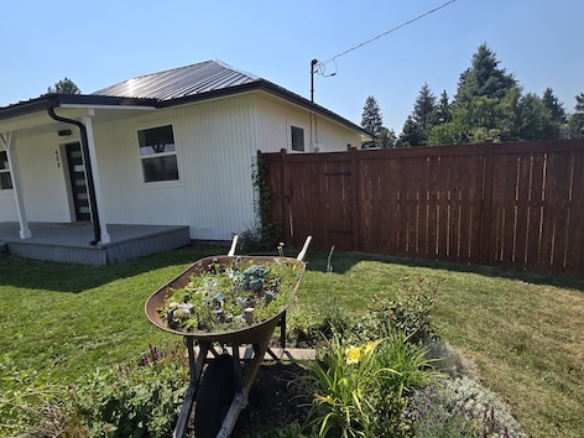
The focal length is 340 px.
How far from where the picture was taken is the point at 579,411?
6.70ft

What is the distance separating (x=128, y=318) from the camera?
3.71m

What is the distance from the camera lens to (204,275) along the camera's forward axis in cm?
247

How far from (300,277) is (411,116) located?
60971mm

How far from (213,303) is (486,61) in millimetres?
59093

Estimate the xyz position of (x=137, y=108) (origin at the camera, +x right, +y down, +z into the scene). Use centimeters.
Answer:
(-309, -221, 697)

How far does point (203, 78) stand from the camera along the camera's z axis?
28.4ft

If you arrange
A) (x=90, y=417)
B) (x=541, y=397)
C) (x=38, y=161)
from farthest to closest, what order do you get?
1. (x=38, y=161)
2. (x=541, y=397)
3. (x=90, y=417)

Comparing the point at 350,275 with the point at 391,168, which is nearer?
the point at 350,275

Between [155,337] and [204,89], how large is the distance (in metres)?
5.80

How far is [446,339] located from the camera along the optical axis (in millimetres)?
2949

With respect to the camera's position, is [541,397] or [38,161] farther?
[38,161]

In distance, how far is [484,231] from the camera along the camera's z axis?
17.1 feet

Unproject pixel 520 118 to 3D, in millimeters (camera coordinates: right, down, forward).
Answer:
(26912, -11772, 39576)

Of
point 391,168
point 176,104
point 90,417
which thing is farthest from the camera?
point 176,104

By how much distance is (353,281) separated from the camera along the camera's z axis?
4.60 meters

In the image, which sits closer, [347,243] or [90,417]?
[90,417]

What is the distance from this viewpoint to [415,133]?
48643 millimetres

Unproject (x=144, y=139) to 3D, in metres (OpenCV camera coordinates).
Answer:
(-3.53, -1.89, 8.24)

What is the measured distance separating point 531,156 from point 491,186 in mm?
627

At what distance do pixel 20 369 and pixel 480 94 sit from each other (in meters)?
54.9

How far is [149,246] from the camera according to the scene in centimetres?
702

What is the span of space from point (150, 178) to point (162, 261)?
293 cm
